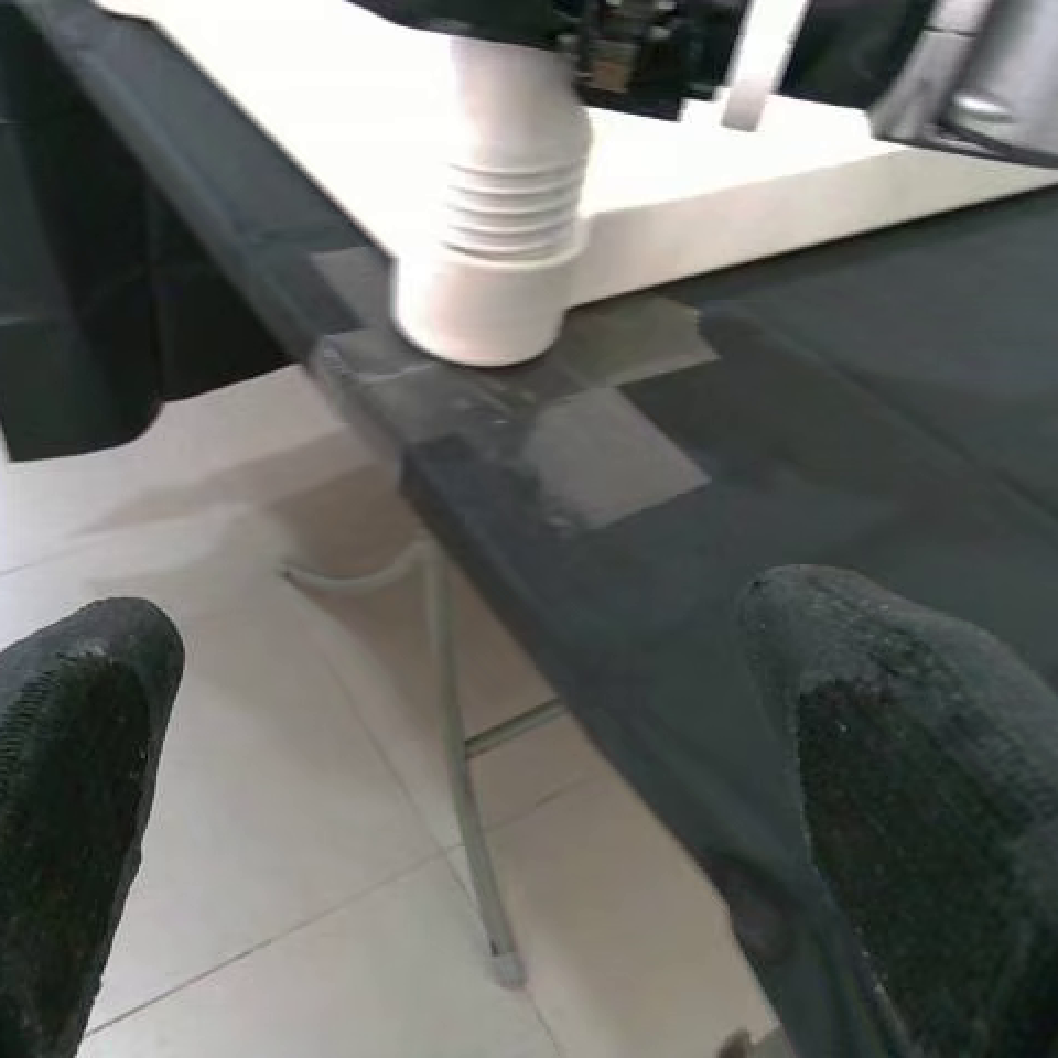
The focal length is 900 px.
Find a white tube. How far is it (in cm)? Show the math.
Position in the image: (486, 281)
Endpoints: (463, 363), (539, 50)
Size in pixels = √((539 - 463)² + (363 - 50)²) = 322 px
True size ≈ 8.8 cm
Depth = focal length × true size / size in pixels = 900 × 8.8 / 322 = 24.6 cm
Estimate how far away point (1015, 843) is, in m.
0.061
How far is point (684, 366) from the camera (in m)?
0.272
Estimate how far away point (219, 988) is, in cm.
78.0
